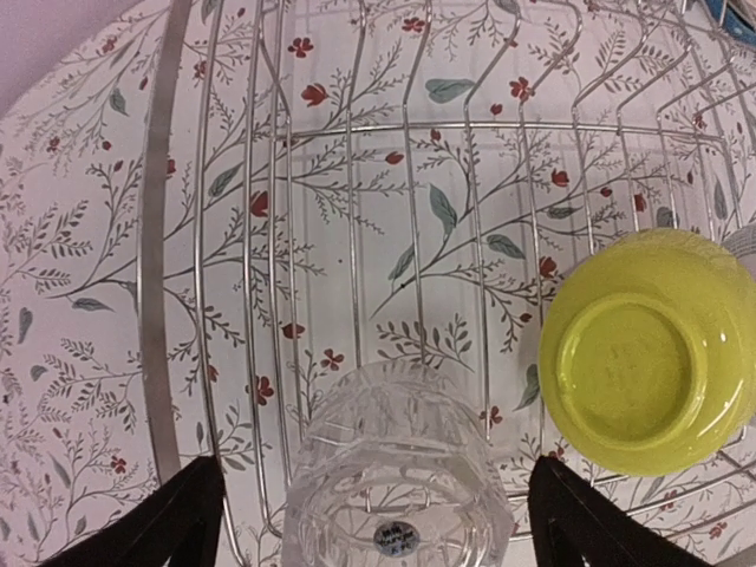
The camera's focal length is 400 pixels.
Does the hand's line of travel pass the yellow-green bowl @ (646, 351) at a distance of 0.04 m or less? no
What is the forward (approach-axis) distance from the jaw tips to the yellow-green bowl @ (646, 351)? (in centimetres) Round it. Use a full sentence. The forward distance from the fingertips along the gripper's axis to the yellow-green bowl @ (646, 351) is 3 cm.
